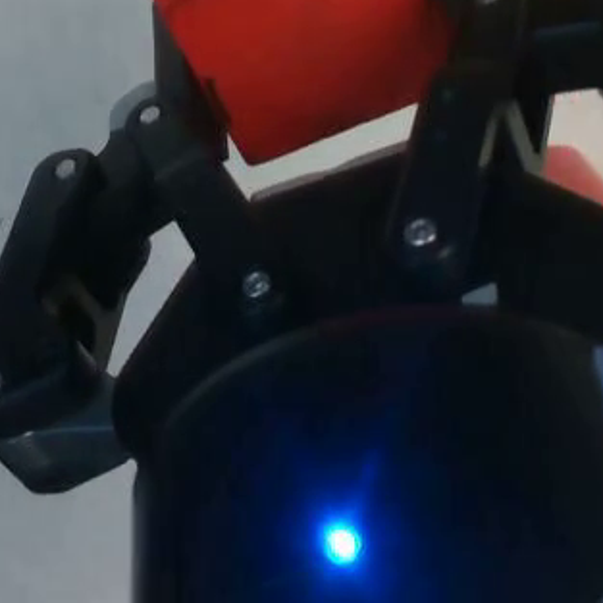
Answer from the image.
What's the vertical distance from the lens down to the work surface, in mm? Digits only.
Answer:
420
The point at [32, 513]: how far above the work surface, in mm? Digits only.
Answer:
0
